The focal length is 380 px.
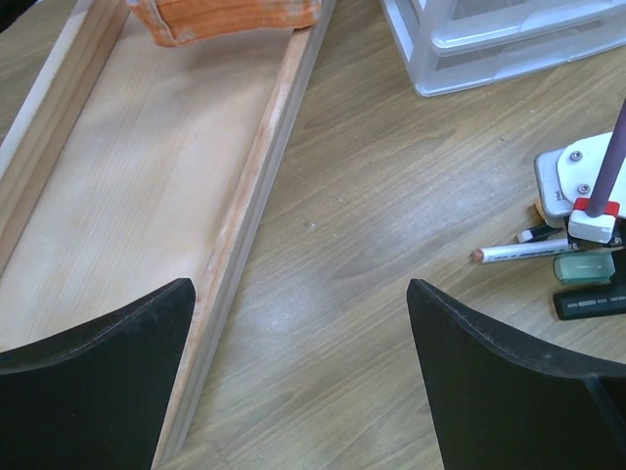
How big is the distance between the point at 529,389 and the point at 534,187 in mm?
358

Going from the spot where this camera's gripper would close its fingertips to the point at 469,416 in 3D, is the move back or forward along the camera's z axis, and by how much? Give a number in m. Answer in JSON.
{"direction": "back", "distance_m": 0.058}

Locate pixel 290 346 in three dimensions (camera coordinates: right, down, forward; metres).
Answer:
(-0.022, 0.095, 0.342)

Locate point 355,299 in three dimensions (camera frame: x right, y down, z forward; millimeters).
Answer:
(36, 54, 350)

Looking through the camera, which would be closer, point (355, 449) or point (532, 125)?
point (355, 449)

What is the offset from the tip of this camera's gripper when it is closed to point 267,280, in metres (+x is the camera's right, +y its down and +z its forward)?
(-0.038, 0.019, 0.208)

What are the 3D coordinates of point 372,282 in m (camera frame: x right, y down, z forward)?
(0.052, 0.039, 0.353)

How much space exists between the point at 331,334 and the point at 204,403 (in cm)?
12.6

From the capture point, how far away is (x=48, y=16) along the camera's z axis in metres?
0.445

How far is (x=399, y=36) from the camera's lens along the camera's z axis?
0.401m

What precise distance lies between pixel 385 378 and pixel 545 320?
0.498 ft

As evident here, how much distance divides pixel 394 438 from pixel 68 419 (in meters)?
0.301

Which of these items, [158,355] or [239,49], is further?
[239,49]

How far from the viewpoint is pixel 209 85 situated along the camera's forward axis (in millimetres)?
405

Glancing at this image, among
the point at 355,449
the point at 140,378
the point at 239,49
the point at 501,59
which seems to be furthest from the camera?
the point at 239,49

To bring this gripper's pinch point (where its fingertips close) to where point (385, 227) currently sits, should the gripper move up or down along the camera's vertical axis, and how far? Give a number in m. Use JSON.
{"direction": "up", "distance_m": 0.030}

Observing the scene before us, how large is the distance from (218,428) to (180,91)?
33.5 centimetres

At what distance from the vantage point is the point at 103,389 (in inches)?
3.49

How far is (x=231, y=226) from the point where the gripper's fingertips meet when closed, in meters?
0.182

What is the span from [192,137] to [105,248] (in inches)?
5.45

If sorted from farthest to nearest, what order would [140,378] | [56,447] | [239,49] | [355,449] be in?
[239,49] > [355,449] > [140,378] > [56,447]

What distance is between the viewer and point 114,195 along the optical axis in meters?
0.380

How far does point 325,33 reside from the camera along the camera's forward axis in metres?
0.420

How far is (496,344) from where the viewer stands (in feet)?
0.274

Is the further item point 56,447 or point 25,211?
point 25,211

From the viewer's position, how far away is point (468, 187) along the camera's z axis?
0.371 meters

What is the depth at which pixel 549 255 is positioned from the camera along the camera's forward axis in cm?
35.1
